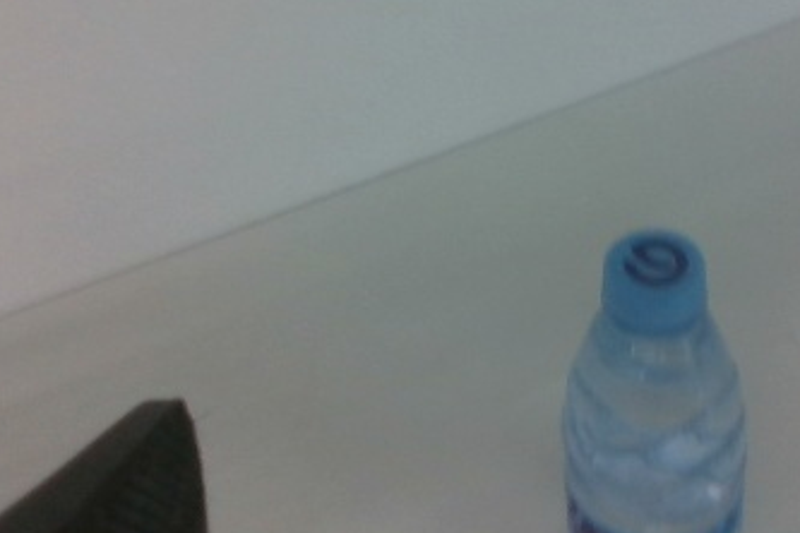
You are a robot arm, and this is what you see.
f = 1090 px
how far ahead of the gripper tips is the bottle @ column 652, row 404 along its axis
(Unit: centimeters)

About 21.1 centimeters.

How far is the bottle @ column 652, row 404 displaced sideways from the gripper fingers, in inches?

Right 1.8 inches.

